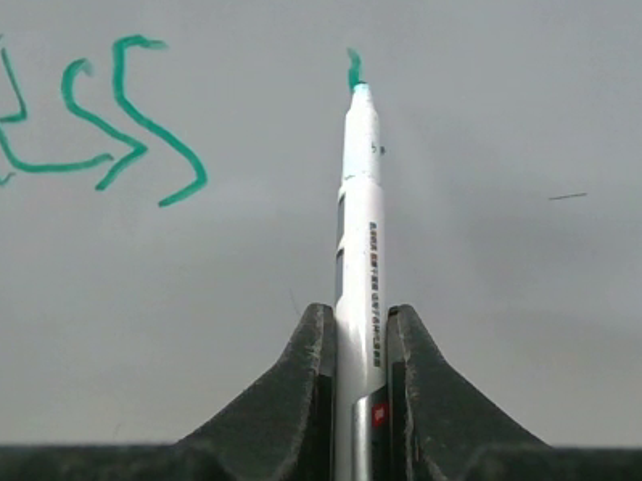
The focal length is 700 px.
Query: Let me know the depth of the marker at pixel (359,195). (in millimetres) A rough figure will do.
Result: 149 mm.
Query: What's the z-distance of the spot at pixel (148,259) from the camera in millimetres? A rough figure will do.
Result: 216 mm.
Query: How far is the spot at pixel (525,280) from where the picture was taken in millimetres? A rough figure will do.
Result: 213 mm.
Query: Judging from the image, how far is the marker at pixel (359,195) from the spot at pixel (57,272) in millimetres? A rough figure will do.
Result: 116 mm.
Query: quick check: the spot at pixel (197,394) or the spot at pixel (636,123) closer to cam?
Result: The spot at pixel (636,123).
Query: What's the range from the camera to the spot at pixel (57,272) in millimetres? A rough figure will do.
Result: 220 mm.
